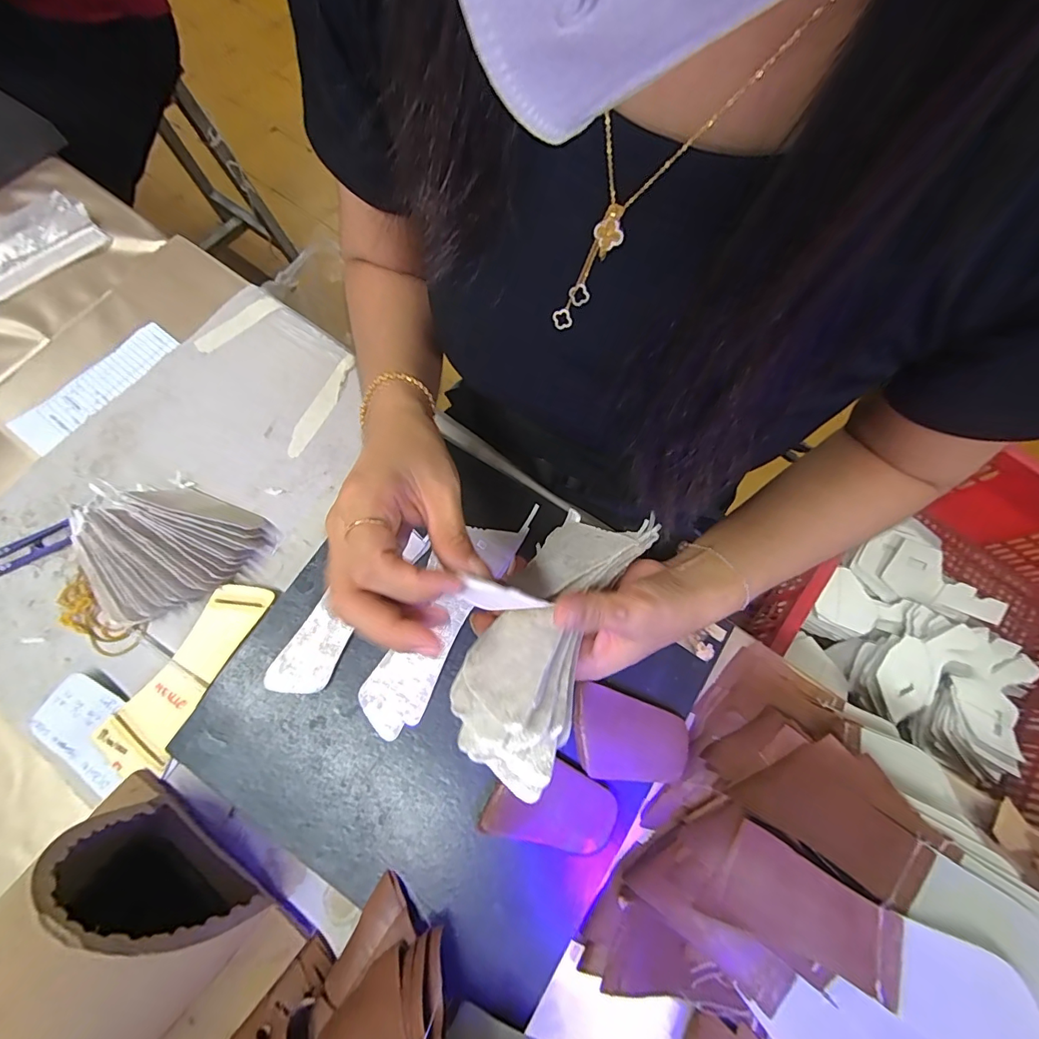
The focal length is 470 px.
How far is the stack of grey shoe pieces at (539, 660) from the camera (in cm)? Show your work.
Edges: (647, 519), (522, 801)
True span ≈ 17.6 cm
Span in pixels = sqrt((647 - 522)^2 + (801 - 519)^2) = 308 px
Distance = focal length * true span / span in pixels = 470 * 17.6 / 308 = 26.9 cm
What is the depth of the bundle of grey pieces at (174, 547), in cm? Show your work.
Edges: (71, 538), (277, 538)
True span ≈ 15.6 cm
Span in pixels = 277 - 71 = 206 px
Distance = focal length * true span / span in pixels = 470 * 15.6 / 206 = 35.6 cm
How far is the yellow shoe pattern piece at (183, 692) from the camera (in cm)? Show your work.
Edges: (268, 588), (114, 770)
True span ≈ 18.1 cm
Span in pixels = sqrt((268 - 114)^2 + (770 - 588)^2) = 238 px
Distance = focal length * true span / span in pixels = 470 * 18.1 / 238 = 35.7 cm
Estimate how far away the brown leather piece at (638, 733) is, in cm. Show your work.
Edges: (573, 731), (688, 731)
True span ≈ 8.4 cm
Span in pixels = 688 - 573 = 115 px
Distance = focal length * true span / span in pixels = 470 * 8.4 / 115 = 34.3 cm
